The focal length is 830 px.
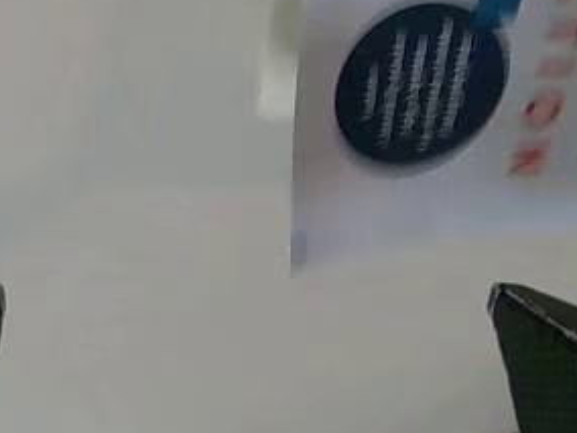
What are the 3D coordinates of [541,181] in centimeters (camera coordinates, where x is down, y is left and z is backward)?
(-0.8, -5.5, -19.0)

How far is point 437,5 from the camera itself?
0.523ft

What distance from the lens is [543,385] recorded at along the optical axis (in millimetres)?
104

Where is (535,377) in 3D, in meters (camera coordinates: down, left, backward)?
(0.020, -0.030, -0.106)

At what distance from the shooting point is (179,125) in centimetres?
19.8

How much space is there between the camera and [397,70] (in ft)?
0.565

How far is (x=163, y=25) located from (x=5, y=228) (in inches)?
4.14

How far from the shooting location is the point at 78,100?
0.648 ft

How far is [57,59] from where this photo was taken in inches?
7.41

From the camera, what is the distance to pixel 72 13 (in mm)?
177

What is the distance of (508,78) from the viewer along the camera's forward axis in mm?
170

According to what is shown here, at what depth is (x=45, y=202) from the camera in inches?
9.18

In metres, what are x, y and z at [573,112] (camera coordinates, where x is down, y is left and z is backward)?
(-0.021, -0.056, -0.174)
